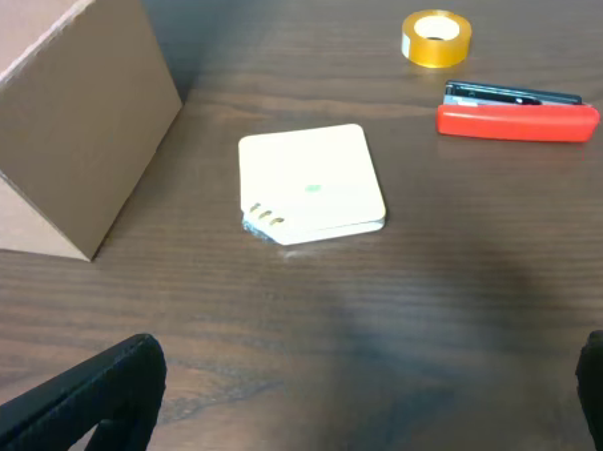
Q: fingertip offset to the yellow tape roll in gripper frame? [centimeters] Move the gripper 5.6 centimetres right, 5.9 centimetres up and 30.8 centimetres forward.
